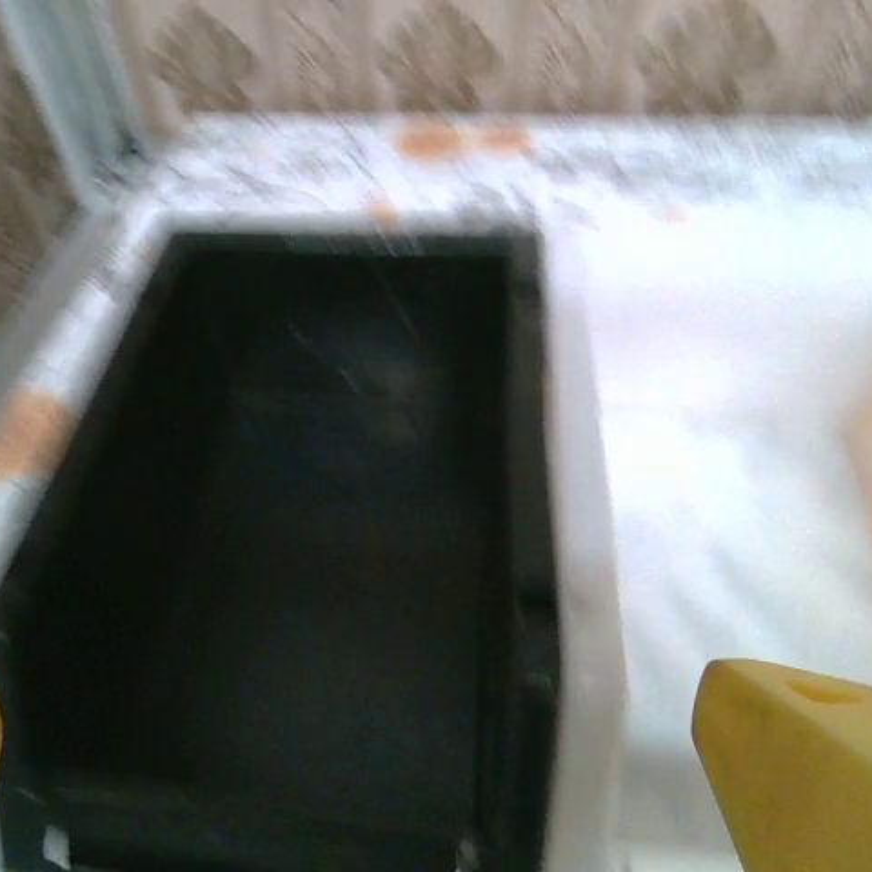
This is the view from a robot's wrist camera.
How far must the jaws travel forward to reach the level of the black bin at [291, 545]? Estimated 131mm.
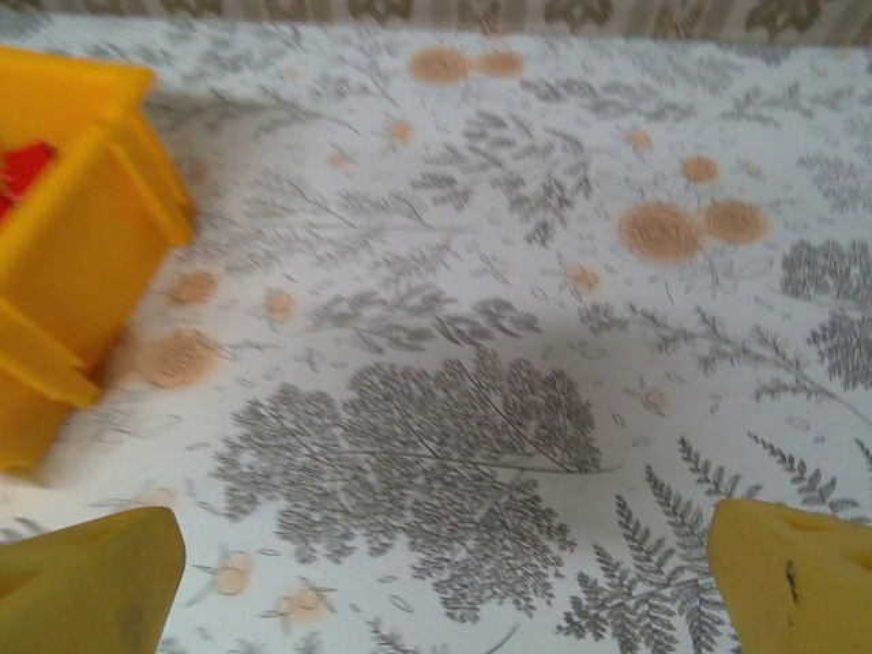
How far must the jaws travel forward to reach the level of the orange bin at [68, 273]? Estimated 124mm.
